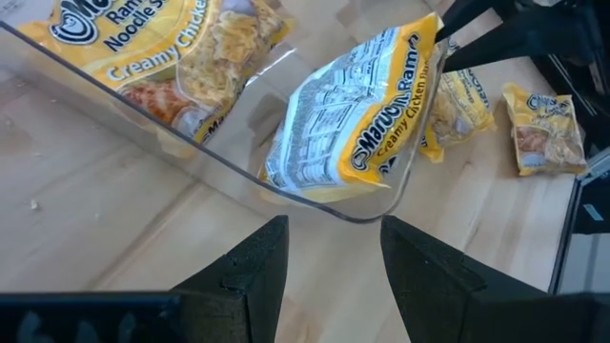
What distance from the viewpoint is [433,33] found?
0.610 ft

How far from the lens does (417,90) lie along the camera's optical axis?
6.91 inches

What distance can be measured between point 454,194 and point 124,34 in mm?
326

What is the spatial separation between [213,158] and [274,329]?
16.4cm

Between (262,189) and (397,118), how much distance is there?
0.383 feet

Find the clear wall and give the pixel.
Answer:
(382, 206)

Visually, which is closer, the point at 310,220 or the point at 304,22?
the point at 310,220

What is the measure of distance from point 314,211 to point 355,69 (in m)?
0.12

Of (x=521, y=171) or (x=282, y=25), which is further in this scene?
(x=521, y=171)

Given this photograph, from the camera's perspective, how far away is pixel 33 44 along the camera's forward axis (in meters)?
0.17

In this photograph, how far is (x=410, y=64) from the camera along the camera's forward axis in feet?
0.59

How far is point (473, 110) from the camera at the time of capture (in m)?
0.33

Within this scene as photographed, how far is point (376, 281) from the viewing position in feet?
0.87

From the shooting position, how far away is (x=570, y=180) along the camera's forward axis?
45.1cm

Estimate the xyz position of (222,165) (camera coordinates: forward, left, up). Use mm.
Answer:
(228, 63, 7)

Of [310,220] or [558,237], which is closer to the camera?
[310,220]

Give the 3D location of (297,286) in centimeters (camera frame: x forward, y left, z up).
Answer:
(23.4, 0.7, -8.5)

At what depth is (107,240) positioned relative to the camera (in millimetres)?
186
